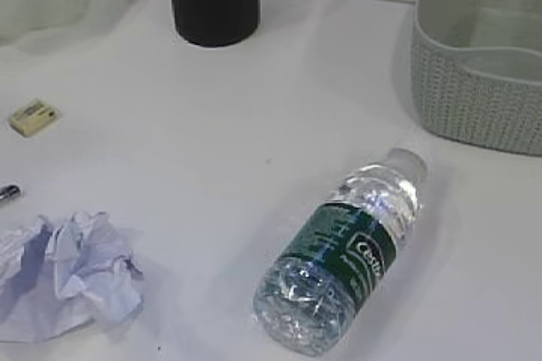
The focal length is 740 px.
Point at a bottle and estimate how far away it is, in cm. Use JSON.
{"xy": [341, 253], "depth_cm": 44.0}
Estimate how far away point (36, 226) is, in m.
0.484
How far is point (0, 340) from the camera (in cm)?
48.3
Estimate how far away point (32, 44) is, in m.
0.691
